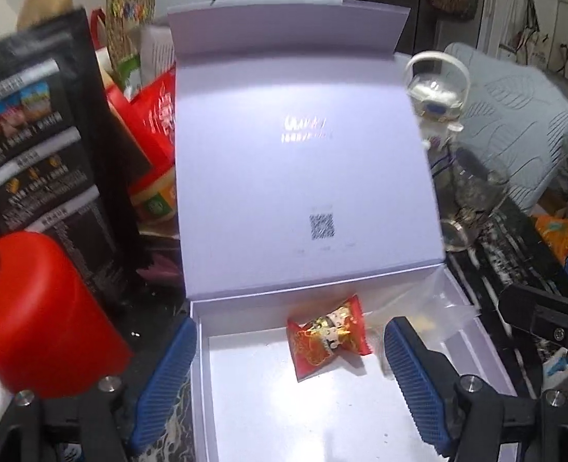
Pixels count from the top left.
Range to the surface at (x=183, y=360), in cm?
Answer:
10 cm
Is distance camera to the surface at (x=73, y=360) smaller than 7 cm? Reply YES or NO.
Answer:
NO
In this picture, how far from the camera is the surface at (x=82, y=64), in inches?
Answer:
7 in
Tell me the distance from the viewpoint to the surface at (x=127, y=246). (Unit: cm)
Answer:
26 cm
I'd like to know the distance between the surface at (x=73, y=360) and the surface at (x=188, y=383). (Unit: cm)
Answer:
12 cm
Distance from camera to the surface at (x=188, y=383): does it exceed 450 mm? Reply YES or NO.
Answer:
NO
